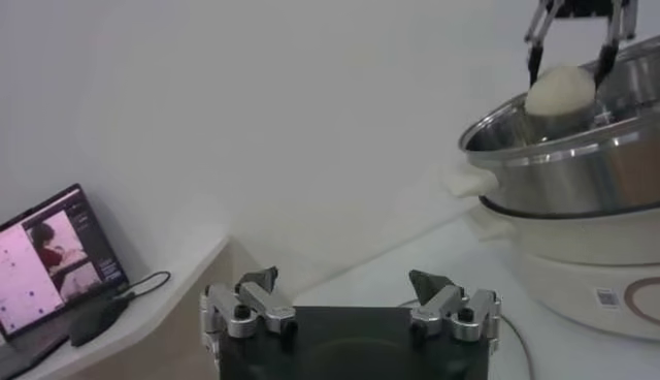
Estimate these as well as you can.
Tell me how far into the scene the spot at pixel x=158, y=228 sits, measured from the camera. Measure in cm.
Around 78.6 centimetres.
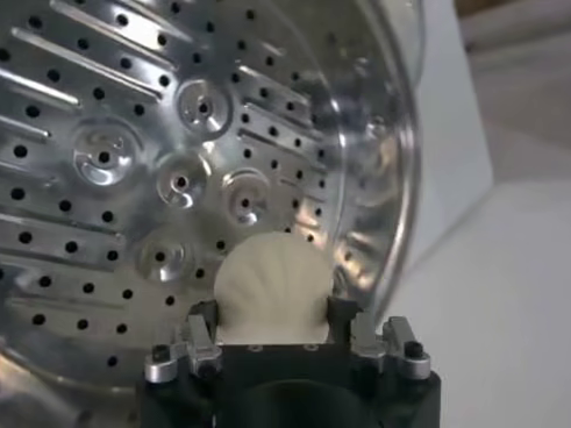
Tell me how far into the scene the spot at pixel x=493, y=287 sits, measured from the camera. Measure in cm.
Around 53.8 centimetres.
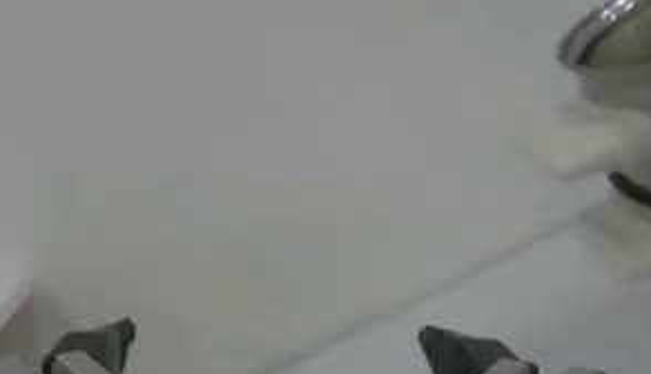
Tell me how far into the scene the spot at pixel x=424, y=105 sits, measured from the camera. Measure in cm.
Around 69.2 centimetres.
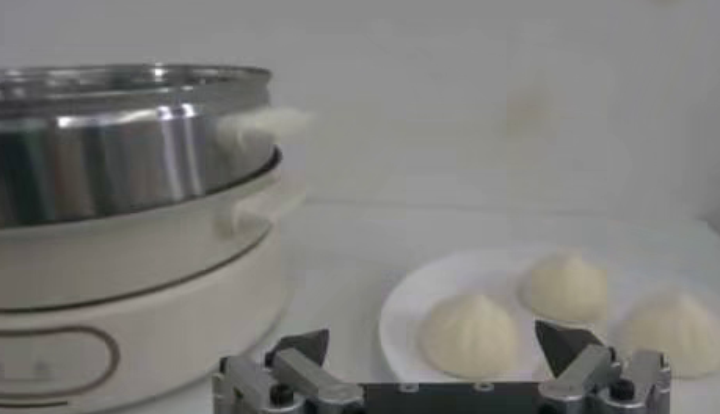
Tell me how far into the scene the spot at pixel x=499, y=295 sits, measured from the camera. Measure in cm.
Around 51.2 centimetres.
